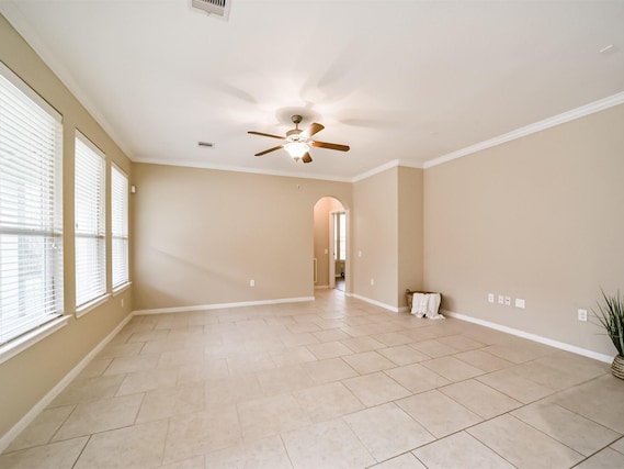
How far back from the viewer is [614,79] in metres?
2.42

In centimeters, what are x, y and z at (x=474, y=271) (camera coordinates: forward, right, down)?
(421, 253, 58)

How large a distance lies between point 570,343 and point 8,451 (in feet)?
16.5

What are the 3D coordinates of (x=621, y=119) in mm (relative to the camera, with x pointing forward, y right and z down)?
(2716, 3136, -1168)

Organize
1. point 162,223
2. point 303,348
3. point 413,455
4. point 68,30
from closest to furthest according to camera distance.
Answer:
1. point 413,455
2. point 68,30
3. point 303,348
4. point 162,223

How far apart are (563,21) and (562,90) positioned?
1.12m

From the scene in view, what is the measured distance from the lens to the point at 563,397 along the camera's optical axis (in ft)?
7.25

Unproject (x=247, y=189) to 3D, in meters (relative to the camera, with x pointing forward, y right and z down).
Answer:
(5.44, -1.29, -0.90)

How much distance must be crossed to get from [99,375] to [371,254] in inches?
179

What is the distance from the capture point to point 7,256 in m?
1.79

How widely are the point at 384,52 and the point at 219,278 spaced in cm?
450

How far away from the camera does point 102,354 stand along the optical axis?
312 centimetres

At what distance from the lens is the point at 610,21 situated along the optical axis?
1.77m

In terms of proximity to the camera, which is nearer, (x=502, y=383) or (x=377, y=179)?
(x=502, y=383)

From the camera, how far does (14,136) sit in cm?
187

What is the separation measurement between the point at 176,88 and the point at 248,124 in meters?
0.94

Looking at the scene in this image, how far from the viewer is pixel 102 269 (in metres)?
3.44

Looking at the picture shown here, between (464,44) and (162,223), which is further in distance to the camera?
(162,223)

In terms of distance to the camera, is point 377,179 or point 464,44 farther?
point 377,179

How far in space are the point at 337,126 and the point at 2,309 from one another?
3.41 metres

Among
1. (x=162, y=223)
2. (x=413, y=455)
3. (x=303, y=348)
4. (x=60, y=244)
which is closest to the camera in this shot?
(x=413, y=455)

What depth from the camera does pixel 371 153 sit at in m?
4.54

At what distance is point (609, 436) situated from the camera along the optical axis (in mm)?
1764
